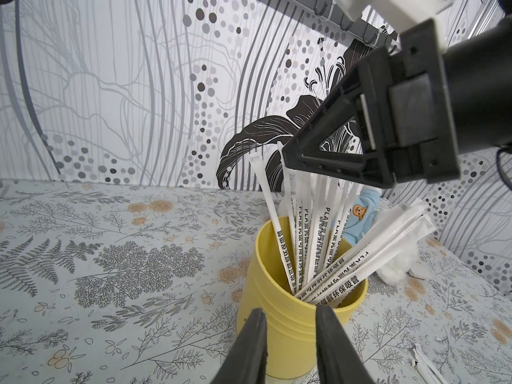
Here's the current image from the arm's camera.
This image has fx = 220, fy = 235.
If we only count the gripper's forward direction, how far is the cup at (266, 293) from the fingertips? 6.1 centimetres
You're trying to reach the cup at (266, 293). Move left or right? left
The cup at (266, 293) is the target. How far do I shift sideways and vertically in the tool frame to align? 1.8 centimetres left / 6.1 centimetres down
